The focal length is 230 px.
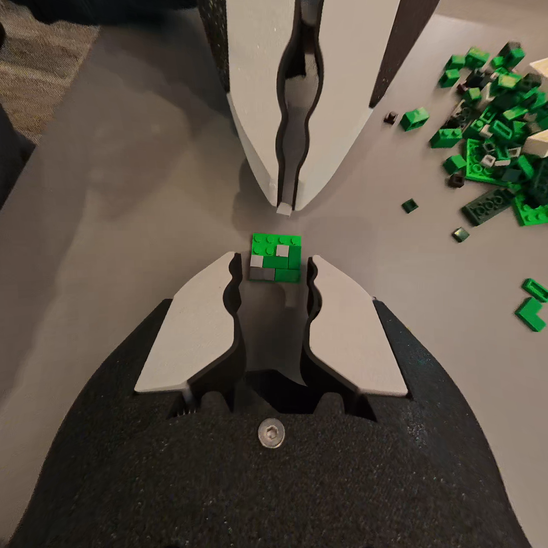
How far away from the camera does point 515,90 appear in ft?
0.545

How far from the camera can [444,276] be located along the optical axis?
0.154 m

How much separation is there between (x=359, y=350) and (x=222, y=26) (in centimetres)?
13.1

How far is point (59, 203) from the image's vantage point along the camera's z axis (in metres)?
0.157

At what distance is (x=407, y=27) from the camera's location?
8.2cm

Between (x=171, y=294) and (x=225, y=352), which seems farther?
(x=171, y=294)

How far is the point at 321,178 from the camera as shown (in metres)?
0.115

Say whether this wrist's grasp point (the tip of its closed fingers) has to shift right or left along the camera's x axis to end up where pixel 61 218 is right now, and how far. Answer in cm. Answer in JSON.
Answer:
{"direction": "left", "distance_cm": 14.3}

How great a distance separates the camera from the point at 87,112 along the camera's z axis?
0.174 metres

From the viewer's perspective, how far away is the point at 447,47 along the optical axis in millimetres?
198

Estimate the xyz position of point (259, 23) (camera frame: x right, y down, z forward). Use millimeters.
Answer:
(-5, -96, 88)

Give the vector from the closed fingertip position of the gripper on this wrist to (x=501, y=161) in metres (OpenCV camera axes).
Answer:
(0.159, -0.069, 0.017)

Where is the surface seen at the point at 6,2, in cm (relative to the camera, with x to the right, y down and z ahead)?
(-125.3, -126.8, 107.5)

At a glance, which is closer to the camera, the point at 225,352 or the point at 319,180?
the point at 225,352

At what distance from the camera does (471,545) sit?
36mm

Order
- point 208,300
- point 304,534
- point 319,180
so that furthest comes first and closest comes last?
1. point 319,180
2. point 208,300
3. point 304,534

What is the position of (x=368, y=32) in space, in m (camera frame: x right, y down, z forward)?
(0.034, -0.088, 0.084)

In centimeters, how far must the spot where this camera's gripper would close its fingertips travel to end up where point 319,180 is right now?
5.2

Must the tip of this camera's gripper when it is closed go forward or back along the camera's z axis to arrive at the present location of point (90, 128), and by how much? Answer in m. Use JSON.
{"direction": "forward", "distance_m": 0.028}

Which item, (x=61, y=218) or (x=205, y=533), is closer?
(x=205, y=533)

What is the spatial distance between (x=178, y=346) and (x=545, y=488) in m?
0.214

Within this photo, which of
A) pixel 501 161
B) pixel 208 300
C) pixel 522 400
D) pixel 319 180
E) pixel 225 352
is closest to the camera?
pixel 225 352

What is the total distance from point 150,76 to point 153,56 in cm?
2.1

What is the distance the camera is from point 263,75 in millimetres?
96

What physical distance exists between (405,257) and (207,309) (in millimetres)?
137

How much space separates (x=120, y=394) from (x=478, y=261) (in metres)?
0.208

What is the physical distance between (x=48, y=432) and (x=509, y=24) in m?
0.464
